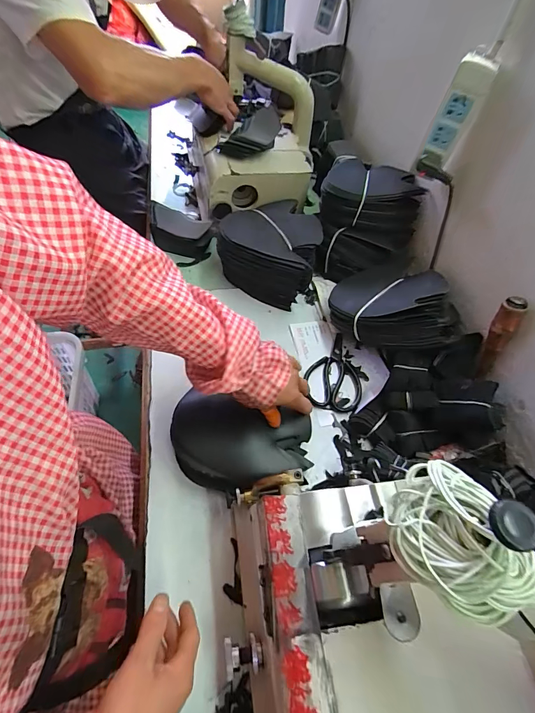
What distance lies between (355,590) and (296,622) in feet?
0.206

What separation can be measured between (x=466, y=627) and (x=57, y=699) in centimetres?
37.2

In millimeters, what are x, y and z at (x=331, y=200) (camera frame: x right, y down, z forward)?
(125, -308, 691)

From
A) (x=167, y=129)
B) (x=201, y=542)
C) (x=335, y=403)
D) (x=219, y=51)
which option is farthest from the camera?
(x=167, y=129)

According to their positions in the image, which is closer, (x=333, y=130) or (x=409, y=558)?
(x=409, y=558)

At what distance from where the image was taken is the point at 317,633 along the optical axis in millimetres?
327

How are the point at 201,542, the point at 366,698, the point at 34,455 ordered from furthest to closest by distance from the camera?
the point at 201,542
the point at 366,698
the point at 34,455

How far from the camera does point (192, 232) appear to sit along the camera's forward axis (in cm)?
72.0

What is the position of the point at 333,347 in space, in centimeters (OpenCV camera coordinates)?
(12.3, -1.9, 66.9)

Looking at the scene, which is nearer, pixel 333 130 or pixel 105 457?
pixel 105 457

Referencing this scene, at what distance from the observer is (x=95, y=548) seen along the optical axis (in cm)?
35.3

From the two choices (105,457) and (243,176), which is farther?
(243,176)

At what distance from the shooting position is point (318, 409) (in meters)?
0.600

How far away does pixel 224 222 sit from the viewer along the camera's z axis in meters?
0.685

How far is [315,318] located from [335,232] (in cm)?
17.7

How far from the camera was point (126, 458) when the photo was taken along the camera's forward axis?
1.882 feet

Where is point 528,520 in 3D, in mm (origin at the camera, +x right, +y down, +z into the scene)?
(125, 78, 175)

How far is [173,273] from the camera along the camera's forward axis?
1.246 feet

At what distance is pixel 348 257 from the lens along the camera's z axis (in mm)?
710

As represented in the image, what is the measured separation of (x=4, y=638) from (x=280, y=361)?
0.336 meters

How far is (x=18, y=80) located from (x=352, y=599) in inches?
38.39

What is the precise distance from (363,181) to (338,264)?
15.6 cm

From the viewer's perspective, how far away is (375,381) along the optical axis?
0.626 m
